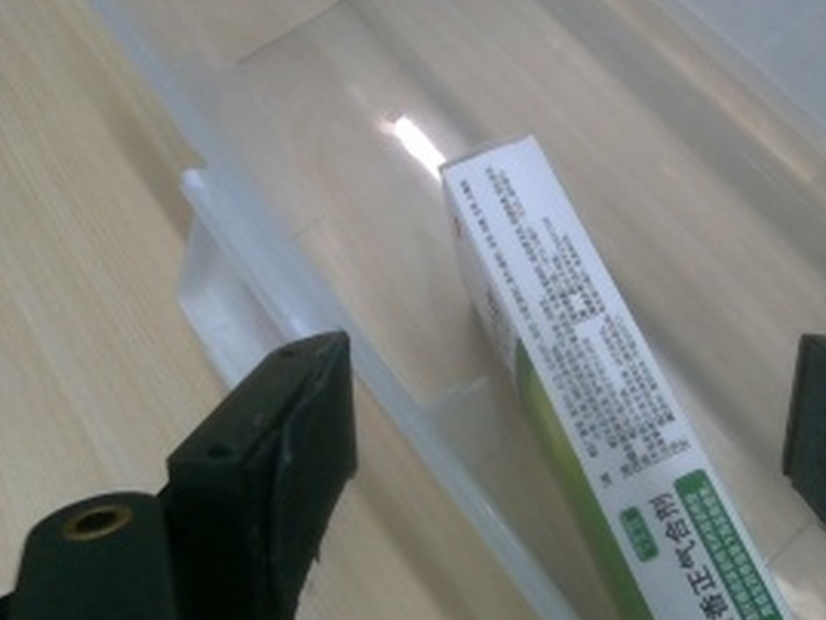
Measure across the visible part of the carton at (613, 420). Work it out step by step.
Actual size ≈ 3.4 cm
Endpoints: (550, 455), (671, 390)
Size in pixels = sqrt((671 - 550)^2 + (455 - 390)^2) = 137 px
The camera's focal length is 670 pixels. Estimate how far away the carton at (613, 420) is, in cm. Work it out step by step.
Depth = focal length * actual size / size in pixels = 670 * 3.4 / 137 = 16.6 cm
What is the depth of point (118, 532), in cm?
6.2
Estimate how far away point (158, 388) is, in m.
0.259
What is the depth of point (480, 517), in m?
0.147
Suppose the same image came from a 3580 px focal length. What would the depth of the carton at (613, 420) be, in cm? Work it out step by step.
Depth = focal length * actual size / size in pixels = 3580 * 3.4 / 137 = 88.8 cm
